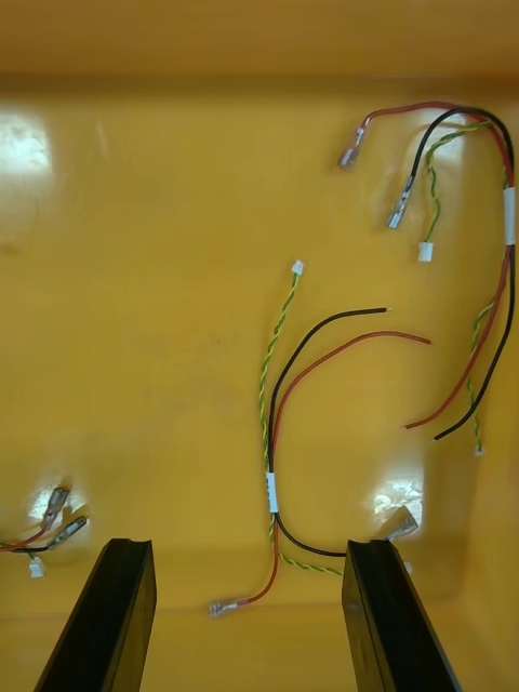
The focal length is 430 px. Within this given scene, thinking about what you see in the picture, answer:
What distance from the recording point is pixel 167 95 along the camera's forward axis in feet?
0.553

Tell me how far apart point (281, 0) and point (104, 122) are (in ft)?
0.272

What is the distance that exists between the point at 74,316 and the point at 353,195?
133mm

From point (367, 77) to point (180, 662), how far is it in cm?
28.3

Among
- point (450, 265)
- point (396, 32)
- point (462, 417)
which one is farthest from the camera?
point (462, 417)

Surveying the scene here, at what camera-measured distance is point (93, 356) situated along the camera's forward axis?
0.640 ft

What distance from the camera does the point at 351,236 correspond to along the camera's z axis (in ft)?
0.613

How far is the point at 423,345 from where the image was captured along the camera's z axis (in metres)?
0.202

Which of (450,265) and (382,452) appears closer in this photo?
(450,265)

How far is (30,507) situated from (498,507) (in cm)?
23.6

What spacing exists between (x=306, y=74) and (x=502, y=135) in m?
0.086

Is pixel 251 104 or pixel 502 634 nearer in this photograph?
pixel 251 104

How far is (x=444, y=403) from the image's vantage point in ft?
0.690

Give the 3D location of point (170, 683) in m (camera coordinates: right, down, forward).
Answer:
(-0.038, 0.163, 0.203)

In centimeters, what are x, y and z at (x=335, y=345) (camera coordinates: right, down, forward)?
(4.0, 0.0, 20.0)

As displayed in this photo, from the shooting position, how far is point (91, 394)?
0.656ft

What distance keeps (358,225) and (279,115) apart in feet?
0.183

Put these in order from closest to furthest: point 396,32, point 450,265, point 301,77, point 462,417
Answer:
1. point 396,32
2. point 301,77
3. point 450,265
4. point 462,417

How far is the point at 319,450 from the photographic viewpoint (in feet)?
0.704

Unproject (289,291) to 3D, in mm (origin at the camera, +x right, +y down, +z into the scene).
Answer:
(18, -24, 192)

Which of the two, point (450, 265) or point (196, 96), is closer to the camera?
point (196, 96)

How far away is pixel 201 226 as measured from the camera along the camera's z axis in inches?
7.19

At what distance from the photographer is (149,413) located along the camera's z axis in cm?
20.4
